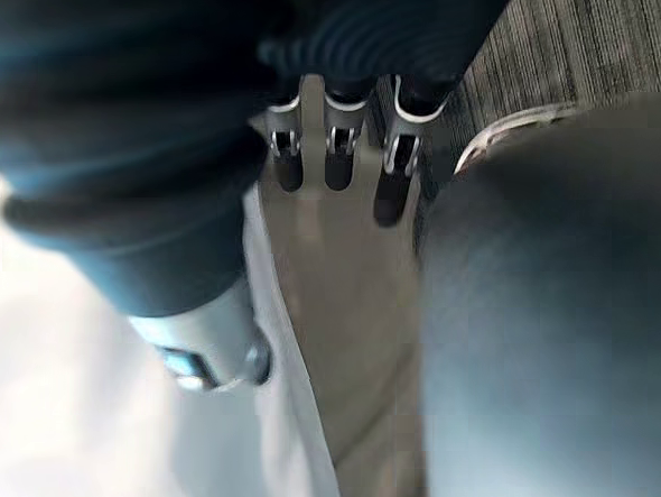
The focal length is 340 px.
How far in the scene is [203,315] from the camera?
0.325 feet

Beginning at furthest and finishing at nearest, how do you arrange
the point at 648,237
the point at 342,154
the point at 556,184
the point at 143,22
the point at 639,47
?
the point at 639,47 > the point at 342,154 > the point at 556,184 > the point at 648,237 > the point at 143,22

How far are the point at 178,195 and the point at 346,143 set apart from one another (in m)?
0.110

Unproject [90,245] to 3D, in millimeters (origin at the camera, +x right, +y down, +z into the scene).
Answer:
(-44, -1, 61)

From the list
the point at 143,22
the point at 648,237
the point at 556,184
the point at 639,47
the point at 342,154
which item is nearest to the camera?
the point at 143,22

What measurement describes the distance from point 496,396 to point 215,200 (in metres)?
0.079

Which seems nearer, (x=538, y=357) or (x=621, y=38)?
(x=538, y=357)

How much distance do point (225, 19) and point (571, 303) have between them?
8.7 cm

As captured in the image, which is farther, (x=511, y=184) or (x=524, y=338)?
(x=511, y=184)

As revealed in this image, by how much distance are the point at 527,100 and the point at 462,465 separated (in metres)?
0.615

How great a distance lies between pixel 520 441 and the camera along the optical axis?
0.074 m

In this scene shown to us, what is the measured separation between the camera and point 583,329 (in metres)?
0.074

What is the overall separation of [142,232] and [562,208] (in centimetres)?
10.0

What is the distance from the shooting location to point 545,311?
0.081 metres

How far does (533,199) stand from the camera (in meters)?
0.098

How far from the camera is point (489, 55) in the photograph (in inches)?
22.67

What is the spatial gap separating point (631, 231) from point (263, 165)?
0.083 meters

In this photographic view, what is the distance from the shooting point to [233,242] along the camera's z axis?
8.9 cm

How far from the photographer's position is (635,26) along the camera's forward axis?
0.488 meters

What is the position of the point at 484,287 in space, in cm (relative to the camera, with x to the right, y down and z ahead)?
(4.3, 1.1, 9.7)

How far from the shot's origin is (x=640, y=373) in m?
0.064

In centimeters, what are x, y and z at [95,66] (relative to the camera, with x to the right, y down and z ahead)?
(-3.1, -2.4, 4.5)

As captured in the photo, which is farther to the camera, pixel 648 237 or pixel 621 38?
pixel 621 38
